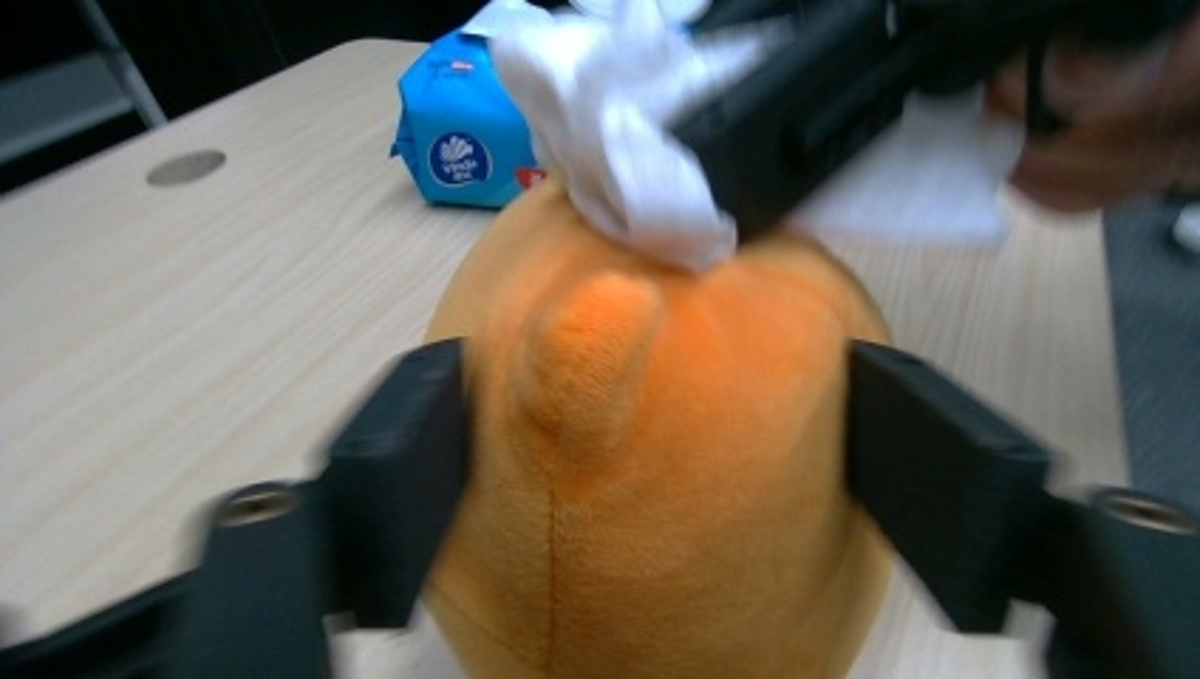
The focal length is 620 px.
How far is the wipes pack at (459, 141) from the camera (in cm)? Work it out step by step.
True size ~ 8.1 cm
Edge pixels: (420, 57), (490, 206)
Apparent size = sqrt((490 - 420)**2 + (206 - 57)**2) = 165 px
Depth = focal length * true size / apparent size = 620 * 8.1 / 165 = 30.4 cm
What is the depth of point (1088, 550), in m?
0.058
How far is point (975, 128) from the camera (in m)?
0.111
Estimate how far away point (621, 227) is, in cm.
8.5
